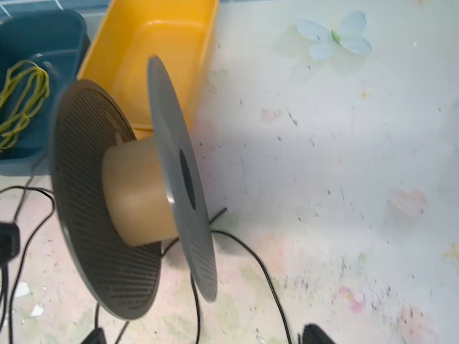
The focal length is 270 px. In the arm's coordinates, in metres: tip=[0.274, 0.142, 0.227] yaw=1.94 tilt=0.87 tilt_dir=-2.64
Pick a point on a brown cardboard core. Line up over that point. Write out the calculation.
Brown cardboard core: at (137, 203)
Spot straight below the gripper: (230, 316)
Gap right in the image ≈ -0.060 m
Gap up in the image ≈ 0.078 m
Image right, in the arm's axes = (cos(yaw), sin(yaw)) = (cos(1.94), sin(1.94)) = (-0.361, 0.933)
Image up, in the arm's axes = (-sin(yaw), cos(yaw)) = (-0.933, -0.361)
Move = gap right * image right + gap up * image up = -0.060 * (-0.361, 0.933) + 0.078 * (-0.933, -0.361) = (-0.051, -0.084) m
Target = tip + move = (0.274, 0.142) + (-0.051, -0.084) = (0.223, 0.058) m
Length of the move = sqrt((-0.051)^2 + (-0.084)^2) = 0.098 m
Lined up before moving (within 0.02 m)? 0.098 >= 0.02, so no
